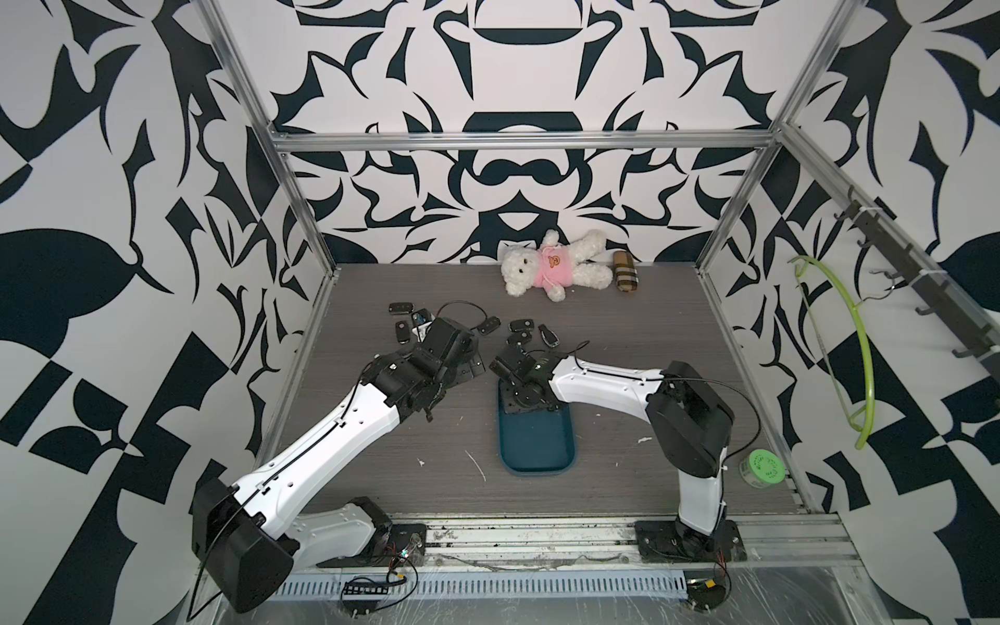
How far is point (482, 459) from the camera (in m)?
0.863
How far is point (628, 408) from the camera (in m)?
0.545
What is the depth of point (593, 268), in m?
1.103
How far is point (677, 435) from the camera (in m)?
0.484
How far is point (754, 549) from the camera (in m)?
0.751
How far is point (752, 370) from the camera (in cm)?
105.2
